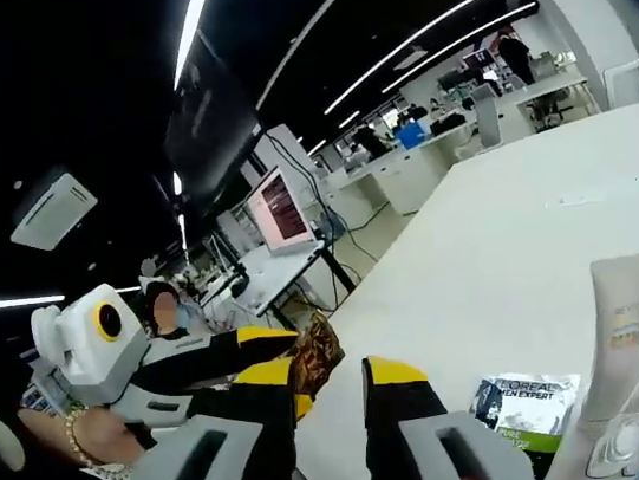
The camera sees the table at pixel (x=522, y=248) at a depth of 32 cm.
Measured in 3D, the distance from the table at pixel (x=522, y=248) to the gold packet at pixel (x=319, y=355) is 40 cm.
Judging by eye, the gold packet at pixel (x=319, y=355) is 13 cm from the camera.
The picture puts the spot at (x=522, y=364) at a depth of 18 cm.
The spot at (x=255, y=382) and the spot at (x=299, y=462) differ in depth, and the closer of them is the spot at (x=255, y=382).
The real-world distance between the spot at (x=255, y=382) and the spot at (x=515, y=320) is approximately 32 cm.
